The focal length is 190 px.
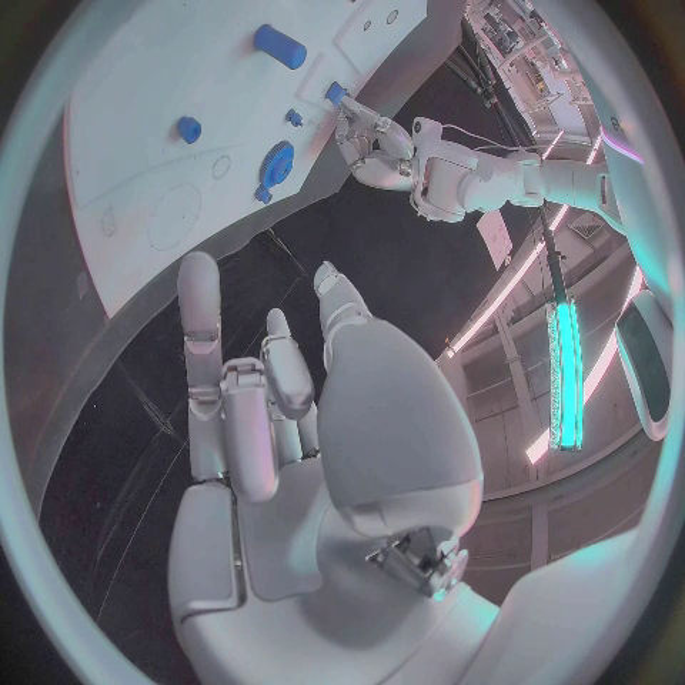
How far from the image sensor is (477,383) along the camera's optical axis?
2.089m

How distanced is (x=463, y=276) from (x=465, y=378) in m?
1.613

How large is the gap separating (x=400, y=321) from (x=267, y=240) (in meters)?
0.795

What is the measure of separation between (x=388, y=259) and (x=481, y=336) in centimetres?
198.4

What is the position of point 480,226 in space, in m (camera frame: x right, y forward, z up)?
(0.864, 0.886, 0.559)

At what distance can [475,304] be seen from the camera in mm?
1033

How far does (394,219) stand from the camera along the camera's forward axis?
35.66 inches

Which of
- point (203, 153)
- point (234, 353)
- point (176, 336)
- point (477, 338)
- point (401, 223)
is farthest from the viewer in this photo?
point (477, 338)

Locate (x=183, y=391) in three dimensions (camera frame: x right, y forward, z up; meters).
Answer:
(-0.536, 0.536, -0.139)

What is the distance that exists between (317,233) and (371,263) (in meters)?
0.313

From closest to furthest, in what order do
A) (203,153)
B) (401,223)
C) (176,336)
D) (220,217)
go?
1. (203,153)
2. (220,217)
3. (176,336)
4. (401,223)

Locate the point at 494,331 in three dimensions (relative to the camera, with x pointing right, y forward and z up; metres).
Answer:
(2.065, 2.013, 0.107)

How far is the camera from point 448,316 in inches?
42.21

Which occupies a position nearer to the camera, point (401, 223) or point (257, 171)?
point (257, 171)

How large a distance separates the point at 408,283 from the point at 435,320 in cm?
26.6

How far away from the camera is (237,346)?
713 millimetres

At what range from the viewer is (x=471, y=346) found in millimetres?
2123

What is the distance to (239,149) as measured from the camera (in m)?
0.147

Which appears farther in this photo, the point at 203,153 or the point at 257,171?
the point at 257,171

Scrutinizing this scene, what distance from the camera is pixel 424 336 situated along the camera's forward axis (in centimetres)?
111.9

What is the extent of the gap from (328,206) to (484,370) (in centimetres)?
245.0

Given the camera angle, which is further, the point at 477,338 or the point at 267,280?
the point at 477,338

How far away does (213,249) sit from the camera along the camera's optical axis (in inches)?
9.64
